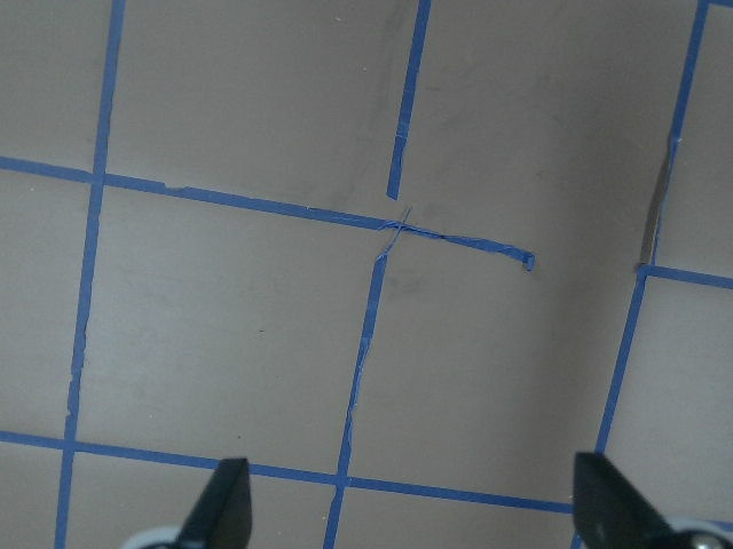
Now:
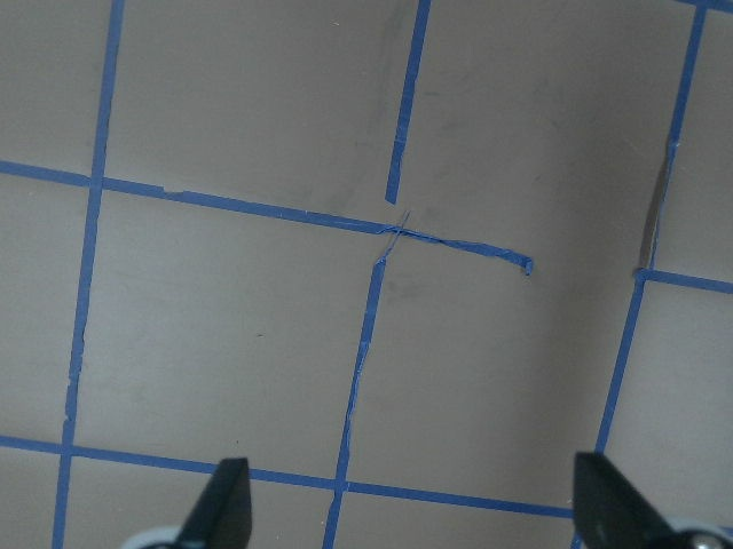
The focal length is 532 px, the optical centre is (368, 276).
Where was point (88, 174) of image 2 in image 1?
[90, 170]
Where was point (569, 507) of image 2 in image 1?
[570, 504]
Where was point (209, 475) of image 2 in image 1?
[210, 473]
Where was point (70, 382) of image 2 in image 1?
[72, 378]
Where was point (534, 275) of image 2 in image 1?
[535, 270]
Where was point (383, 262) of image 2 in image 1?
[384, 258]
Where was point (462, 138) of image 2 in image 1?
[463, 134]
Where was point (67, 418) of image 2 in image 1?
[69, 413]
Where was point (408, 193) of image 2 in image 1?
[409, 189]
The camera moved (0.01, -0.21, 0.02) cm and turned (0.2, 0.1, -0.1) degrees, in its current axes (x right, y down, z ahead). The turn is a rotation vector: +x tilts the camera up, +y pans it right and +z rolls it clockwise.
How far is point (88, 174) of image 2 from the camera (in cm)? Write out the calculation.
Same point in image 1: (90, 170)
Lens distortion: small
Without the rotation = (90, 170) rotated by (-0.2, -0.1, 0.1) degrees = (89, 171)
Shift in y = 171 - 174 = -3 px, too small to triangulate
Depth: about 43.8 cm
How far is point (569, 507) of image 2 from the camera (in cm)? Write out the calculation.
Same point in image 1: (570, 504)
Lens distortion: small
Without the rotation = (570, 504) rotated by (-0.2, -0.1, 0.1) degrees = (569, 506)
Shift in y = 506 - 507 = -1 px, too small to triangulate
Depth: about 50.8 cm
